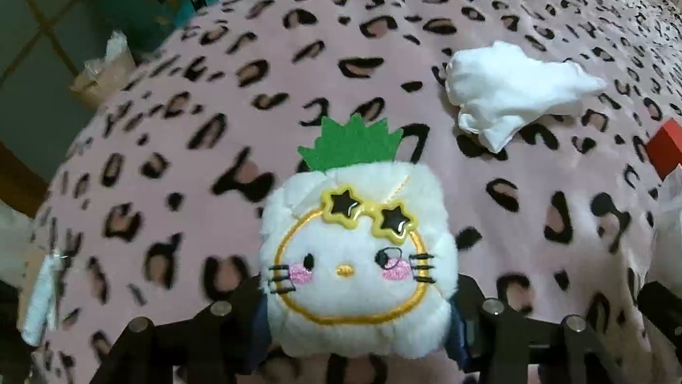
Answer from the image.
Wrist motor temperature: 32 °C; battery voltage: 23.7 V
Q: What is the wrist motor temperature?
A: 32 °C
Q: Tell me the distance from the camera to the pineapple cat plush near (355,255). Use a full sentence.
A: The range from the camera to the pineapple cat plush near (355,255) is 8.0 centimeters.
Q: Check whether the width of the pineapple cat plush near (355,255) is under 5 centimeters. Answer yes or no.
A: No.
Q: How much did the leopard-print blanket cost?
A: I can't tell its price from the photo.
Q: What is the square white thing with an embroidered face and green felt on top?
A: A plush toy
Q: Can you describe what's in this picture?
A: A white plush toy with a cat face, yellow star glasses and a green leafy top sits between black gripper fingers above a pink leopard-print blanket, with a crumpled white item nearby.
